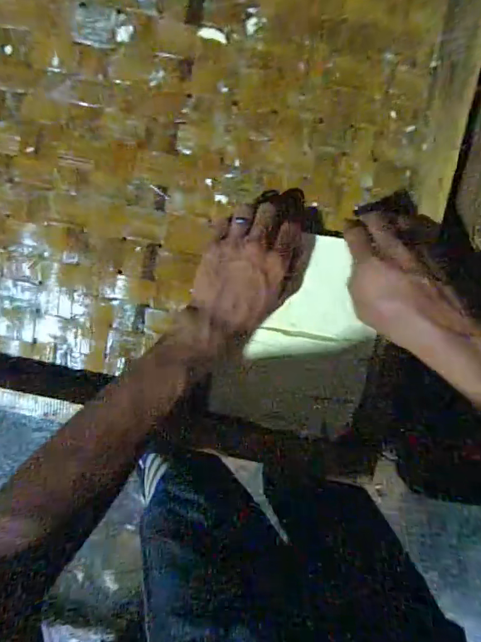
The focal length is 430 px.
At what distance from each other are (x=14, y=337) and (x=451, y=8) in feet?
1.887

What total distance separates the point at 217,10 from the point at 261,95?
0.320 feet

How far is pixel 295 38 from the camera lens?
17.44 inches

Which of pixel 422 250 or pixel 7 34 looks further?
pixel 7 34

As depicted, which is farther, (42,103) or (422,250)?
(42,103)

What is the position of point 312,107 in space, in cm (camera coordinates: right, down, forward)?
(7.4, -22.5, 45.1)

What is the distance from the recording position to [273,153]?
1.491 feet

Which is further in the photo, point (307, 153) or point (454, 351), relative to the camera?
point (307, 153)

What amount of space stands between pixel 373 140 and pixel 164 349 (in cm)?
31.6

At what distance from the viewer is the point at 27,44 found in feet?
1.433

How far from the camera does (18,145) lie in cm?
44.4

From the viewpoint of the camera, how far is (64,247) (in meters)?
0.464

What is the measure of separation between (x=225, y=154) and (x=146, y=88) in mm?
111

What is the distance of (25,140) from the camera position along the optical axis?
1.454ft

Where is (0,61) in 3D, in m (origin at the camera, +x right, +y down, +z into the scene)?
(-0.265, -0.287, 0.438)

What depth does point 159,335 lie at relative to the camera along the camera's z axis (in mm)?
484

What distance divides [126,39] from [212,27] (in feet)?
0.305

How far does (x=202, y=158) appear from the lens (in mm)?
451

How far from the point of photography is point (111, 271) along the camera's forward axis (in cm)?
47.0

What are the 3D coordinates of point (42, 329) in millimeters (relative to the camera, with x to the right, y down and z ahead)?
(-231, 9, 482)

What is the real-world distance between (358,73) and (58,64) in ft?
1.057
